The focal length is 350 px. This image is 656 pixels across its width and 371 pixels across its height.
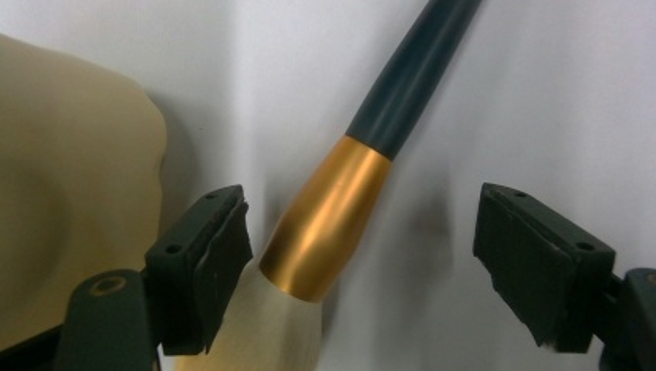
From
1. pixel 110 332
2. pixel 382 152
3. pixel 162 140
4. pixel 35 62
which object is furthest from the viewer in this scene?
pixel 162 140

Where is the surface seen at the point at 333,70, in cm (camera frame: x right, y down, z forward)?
(0.2, -3.8, 11.4)

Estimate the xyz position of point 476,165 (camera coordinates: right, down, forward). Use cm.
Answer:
(4.8, -0.6, 11.2)

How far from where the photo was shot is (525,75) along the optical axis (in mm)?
108

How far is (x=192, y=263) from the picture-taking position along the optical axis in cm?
6.2

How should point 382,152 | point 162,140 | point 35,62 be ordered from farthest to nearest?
point 162,140, point 382,152, point 35,62

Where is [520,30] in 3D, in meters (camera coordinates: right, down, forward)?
(0.061, -0.049, 0.107)

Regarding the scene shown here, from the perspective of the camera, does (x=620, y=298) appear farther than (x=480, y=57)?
No

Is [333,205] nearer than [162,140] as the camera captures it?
Yes

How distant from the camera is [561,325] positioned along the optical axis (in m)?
0.065

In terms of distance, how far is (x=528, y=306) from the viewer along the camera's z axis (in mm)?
73

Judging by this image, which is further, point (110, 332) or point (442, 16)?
point (442, 16)

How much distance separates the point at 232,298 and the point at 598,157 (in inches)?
4.61

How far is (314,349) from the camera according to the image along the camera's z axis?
97 mm

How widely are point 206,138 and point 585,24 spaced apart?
0.127 meters

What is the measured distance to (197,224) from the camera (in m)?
0.071

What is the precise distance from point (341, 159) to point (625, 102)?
0.091 meters

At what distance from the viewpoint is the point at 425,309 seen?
0.384 ft

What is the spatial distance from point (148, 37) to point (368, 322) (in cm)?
12.6

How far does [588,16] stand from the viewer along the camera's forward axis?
0.344 feet

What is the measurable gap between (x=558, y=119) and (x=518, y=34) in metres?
0.030

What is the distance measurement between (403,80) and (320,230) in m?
0.049

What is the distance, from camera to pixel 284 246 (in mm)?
95
